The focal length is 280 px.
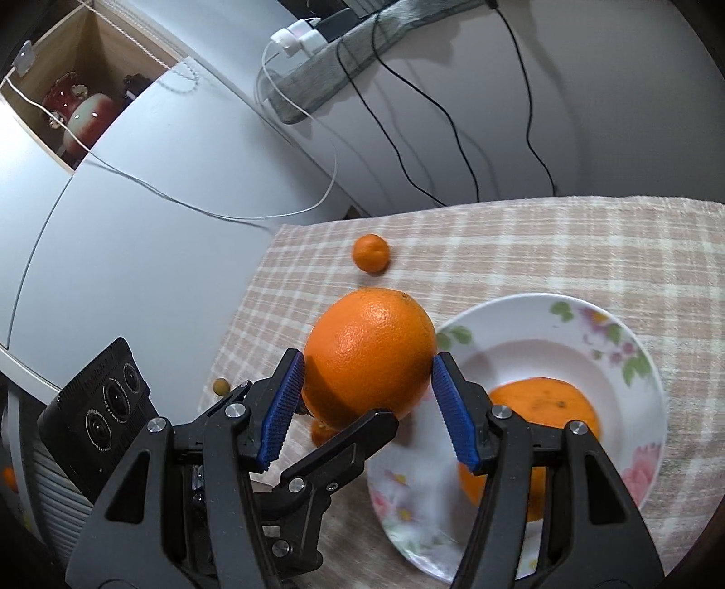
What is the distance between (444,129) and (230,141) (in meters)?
0.38

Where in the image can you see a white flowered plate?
(653, 362)

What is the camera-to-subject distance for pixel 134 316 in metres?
0.33

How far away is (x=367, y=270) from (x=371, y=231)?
0.215ft

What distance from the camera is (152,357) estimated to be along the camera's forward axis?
0.35 metres

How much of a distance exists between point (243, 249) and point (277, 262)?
3.33 inches

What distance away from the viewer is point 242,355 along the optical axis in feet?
1.22

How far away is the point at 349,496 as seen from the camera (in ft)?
0.57

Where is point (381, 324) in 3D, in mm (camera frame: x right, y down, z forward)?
(7, 16, 111)

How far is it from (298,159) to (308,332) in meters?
0.40

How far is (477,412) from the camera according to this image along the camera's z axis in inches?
2.95

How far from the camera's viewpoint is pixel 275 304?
0.38 metres

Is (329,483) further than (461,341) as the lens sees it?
No

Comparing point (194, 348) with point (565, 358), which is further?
point (194, 348)

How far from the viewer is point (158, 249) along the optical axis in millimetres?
355

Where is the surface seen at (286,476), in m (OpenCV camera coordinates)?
(-0.031, 0.074, 0.087)

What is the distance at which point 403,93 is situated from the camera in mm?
331

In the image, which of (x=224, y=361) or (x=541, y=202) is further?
(x=224, y=361)
